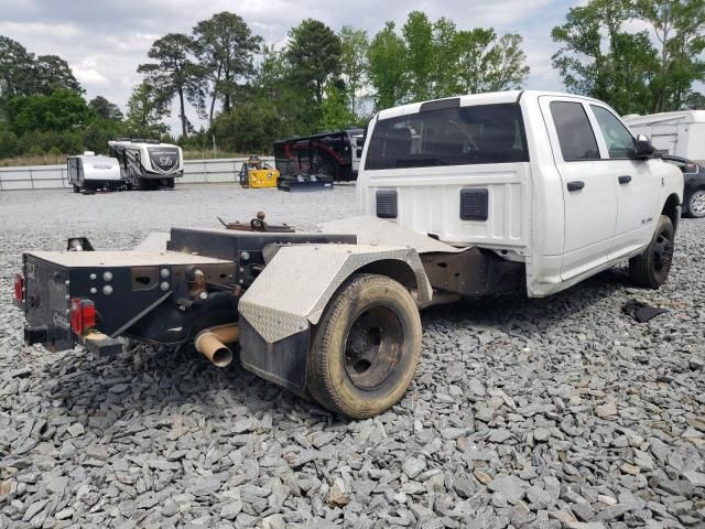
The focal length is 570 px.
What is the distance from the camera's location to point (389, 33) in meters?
49.2

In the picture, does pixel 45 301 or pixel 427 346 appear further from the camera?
pixel 427 346

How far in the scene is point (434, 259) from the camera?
4562 mm

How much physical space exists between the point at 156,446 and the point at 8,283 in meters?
5.00

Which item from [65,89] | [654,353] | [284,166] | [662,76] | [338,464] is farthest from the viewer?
[65,89]

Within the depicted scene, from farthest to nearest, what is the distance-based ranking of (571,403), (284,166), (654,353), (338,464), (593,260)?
1. (284,166)
2. (593,260)
3. (654,353)
4. (571,403)
5. (338,464)

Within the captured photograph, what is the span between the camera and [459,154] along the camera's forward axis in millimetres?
4895

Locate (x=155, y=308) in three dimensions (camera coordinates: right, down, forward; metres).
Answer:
(-1.10, 0.24, 3.23)

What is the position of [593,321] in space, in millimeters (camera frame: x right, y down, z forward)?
(2199, 518, 5254)

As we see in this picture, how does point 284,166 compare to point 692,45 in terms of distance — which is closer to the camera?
point 284,166

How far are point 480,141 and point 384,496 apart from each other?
10.1 ft

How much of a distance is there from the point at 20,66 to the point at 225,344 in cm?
8379

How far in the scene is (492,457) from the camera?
304cm

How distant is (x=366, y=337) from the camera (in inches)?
144

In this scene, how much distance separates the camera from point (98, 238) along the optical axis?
37.1 ft

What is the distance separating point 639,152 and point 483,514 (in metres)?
4.31

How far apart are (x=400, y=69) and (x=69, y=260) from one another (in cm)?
4620

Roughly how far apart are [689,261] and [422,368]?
556 centimetres

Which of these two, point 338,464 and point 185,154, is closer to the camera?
point 338,464

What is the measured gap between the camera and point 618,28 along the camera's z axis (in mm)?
40625

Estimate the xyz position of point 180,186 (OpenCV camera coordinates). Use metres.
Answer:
(-10.51, -4.74, 35.06)

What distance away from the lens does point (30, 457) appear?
3.04m

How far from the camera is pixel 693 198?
1392 cm
